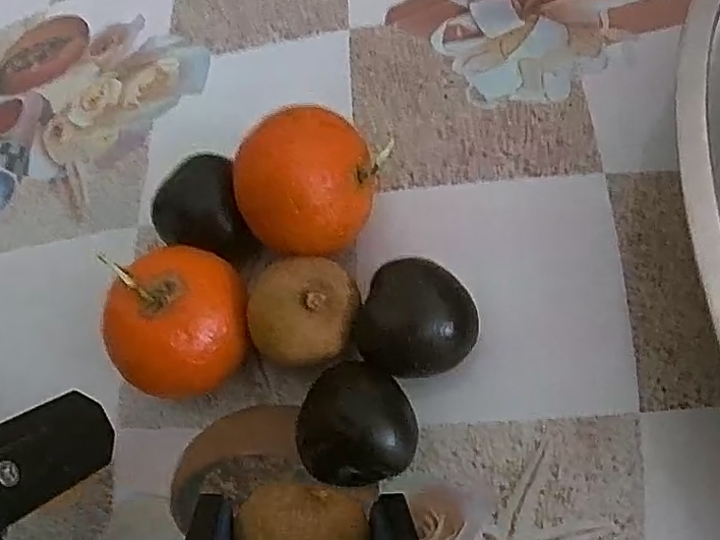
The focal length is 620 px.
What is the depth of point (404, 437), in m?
0.12
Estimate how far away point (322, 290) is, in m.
0.13
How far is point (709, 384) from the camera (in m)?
0.12
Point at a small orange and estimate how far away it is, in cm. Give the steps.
Location: (175, 312)
Opposite edges: (170, 246), (177, 398)
Span in the image = √((177 − 170)² + (398 − 246)²) = 152 px
Physical span ≈ 3.5 cm
Depth = focal length × physical span ÷ span in the image = 620 × 3.5 ÷ 152 = 14.3 cm
